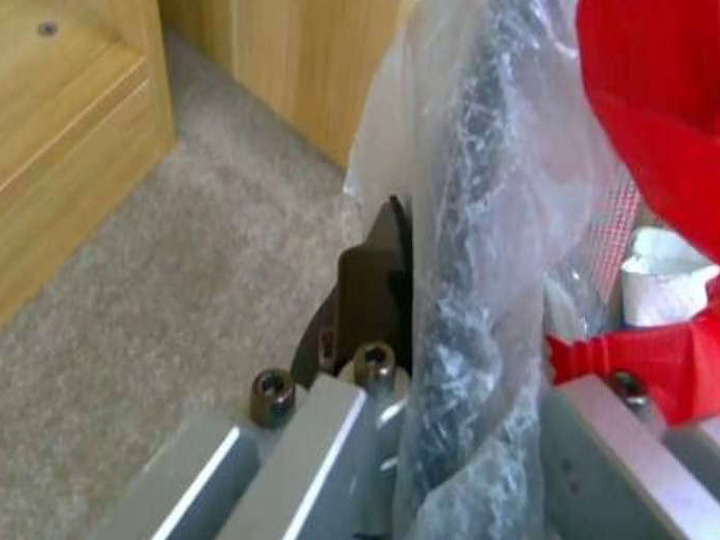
Give the depth of the spot at [45, 37] relative to the camera.

38.4 cm

Estimate the distance between the camera and the spot at [45, 62].

37.5 cm

distance camera the spot at [86, 446]

36.3 cm

Camera-to-spot at [102, 147] range?

39.5 cm

What's the front-to-back distance from the spot at [63, 495] to the spot at [272, 292], relative to the camera?

8.9 cm

What's the range from the camera to the spot at [27, 26]?

38.5 cm

